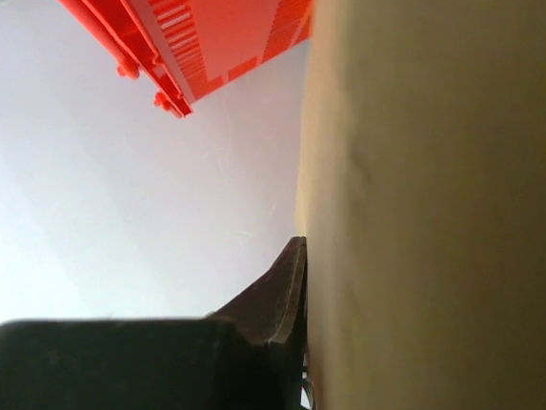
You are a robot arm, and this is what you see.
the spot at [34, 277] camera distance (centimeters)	69.2
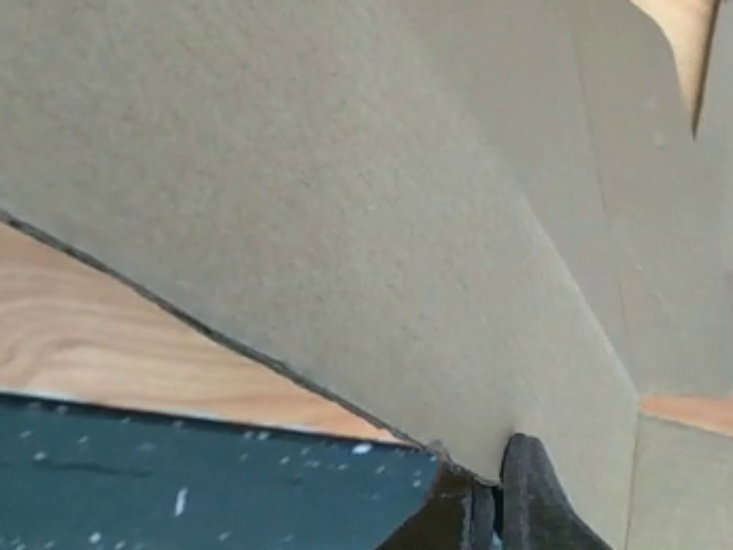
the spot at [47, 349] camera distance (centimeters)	29.6
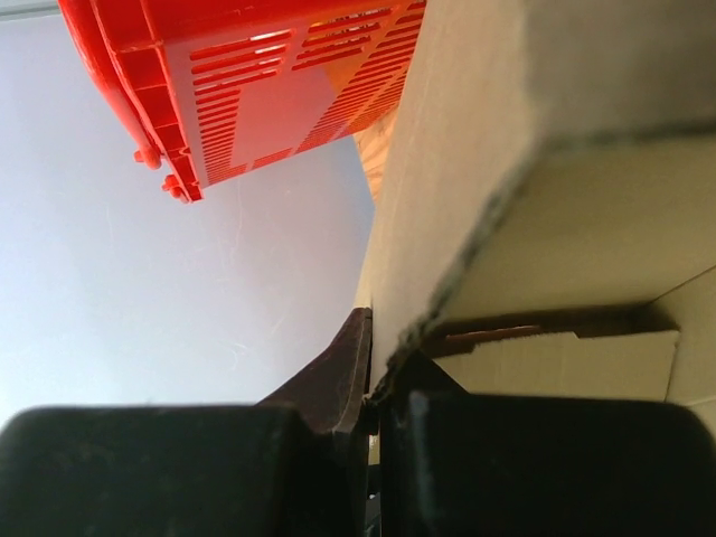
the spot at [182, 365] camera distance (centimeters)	66.7
